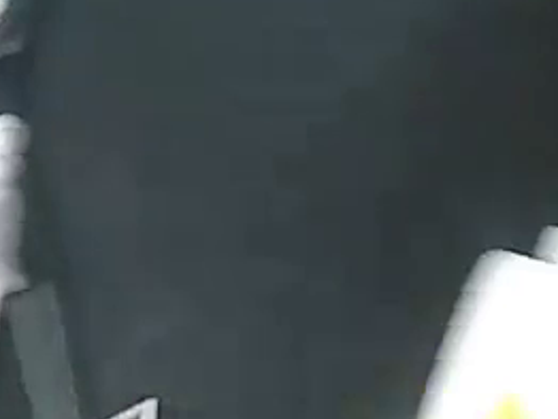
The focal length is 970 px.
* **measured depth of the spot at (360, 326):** 19 centimetres.
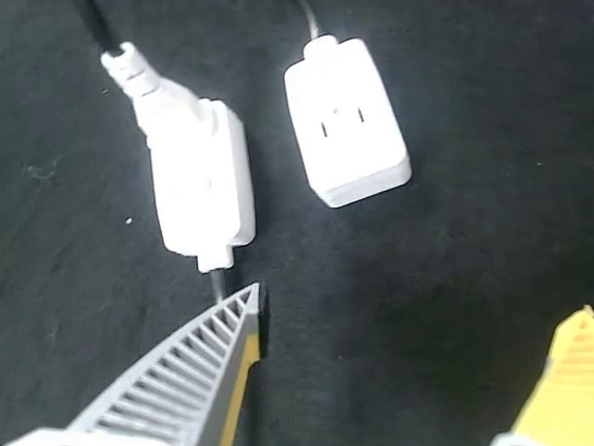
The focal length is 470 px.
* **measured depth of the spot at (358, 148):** 14 centimetres.
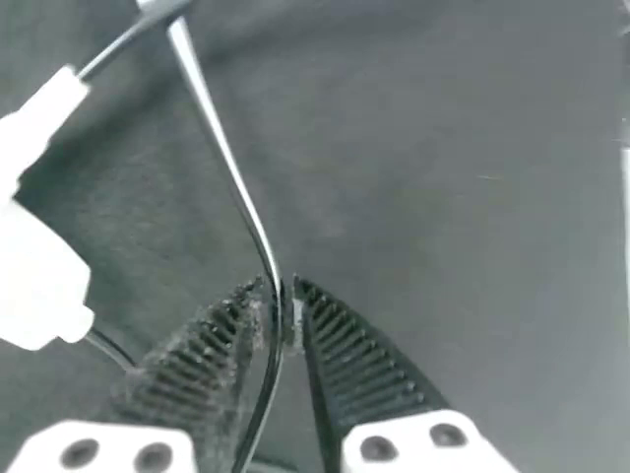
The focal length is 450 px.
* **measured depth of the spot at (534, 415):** 28 centimetres.
